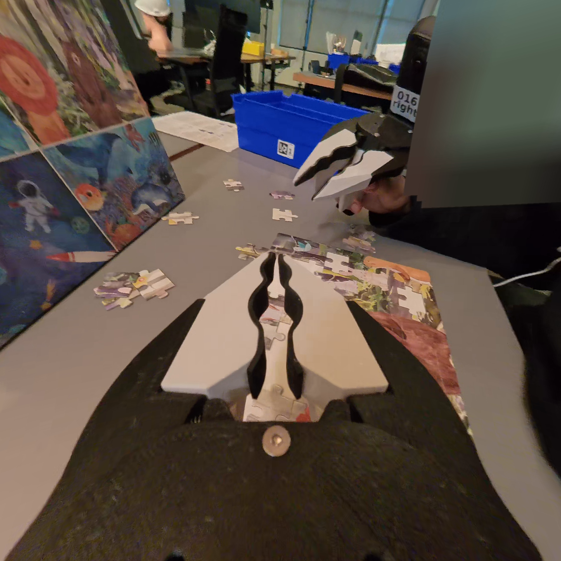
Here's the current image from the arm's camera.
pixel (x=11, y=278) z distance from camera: 19 centimeters
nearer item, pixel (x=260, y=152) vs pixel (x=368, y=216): pixel (x=368, y=216)
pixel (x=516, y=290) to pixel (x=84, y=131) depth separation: 10 centimeters
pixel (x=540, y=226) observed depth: 31 centimeters
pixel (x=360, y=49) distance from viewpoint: 195 centimeters
